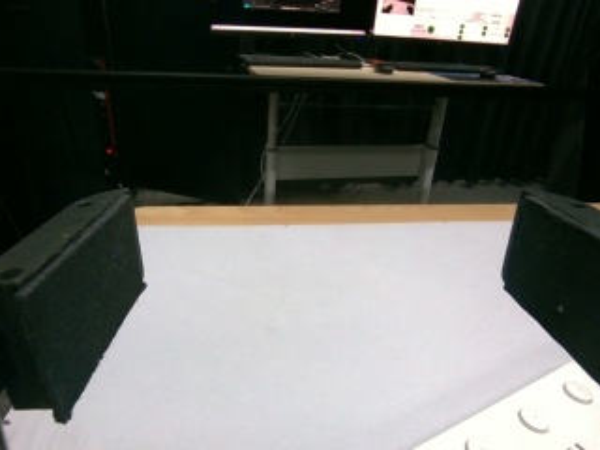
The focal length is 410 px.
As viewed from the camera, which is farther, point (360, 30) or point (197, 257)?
point (360, 30)

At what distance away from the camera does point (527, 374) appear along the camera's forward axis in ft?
0.976

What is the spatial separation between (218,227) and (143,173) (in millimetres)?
1784

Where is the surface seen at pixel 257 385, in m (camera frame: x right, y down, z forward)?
(-0.028, 0.108, 0.272)

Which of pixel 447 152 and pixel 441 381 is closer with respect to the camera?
pixel 441 381

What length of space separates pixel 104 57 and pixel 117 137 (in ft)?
1.247

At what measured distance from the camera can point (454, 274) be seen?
0.418m

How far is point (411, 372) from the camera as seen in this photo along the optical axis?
0.292m

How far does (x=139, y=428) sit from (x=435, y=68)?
5.496ft

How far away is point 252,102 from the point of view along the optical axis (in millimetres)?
2026

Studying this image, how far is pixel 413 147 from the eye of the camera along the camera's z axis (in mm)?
2020

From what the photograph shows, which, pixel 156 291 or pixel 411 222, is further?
pixel 411 222

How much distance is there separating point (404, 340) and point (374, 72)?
1.336 m

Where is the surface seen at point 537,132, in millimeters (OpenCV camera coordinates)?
(1583, -621, 2733)

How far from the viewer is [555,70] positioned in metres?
2.625

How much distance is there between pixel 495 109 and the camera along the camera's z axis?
2625 mm

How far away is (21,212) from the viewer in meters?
1.330
